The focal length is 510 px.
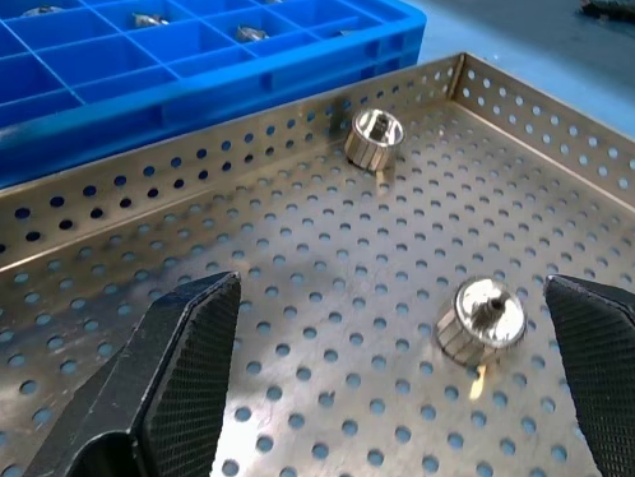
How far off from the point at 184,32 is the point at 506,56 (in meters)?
0.298

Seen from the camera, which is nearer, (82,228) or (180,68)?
(82,228)

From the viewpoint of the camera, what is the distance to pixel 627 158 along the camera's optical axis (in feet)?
1.009

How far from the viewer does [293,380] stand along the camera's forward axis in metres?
0.207

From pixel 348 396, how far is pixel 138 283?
110mm

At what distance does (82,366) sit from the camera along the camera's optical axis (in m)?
0.203

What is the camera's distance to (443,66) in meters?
0.366

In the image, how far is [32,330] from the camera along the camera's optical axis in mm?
213

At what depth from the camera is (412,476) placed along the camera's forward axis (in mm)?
184

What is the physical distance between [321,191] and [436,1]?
1.243ft

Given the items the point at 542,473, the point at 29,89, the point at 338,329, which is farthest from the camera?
the point at 29,89

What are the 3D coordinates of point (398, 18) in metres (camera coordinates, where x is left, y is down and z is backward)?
(-0.061, -0.166, -0.375)

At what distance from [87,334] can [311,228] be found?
0.120 m

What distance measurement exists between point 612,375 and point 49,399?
19.2 centimetres

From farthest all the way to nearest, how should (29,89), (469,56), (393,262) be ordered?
(469,56) → (29,89) → (393,262)

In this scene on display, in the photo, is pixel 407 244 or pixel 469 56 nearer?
pixel 407 244

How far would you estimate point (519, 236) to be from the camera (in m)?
0.285

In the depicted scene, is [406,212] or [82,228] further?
[406,212]

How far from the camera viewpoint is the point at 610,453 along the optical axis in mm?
77

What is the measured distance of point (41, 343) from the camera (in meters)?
0.209

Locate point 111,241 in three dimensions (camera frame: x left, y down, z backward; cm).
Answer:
(10.3, 0.2, -25.3)

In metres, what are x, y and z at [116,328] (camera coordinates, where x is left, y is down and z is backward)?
(0.086, 0.039, -0.218)

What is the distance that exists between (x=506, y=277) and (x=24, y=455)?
0.226 m
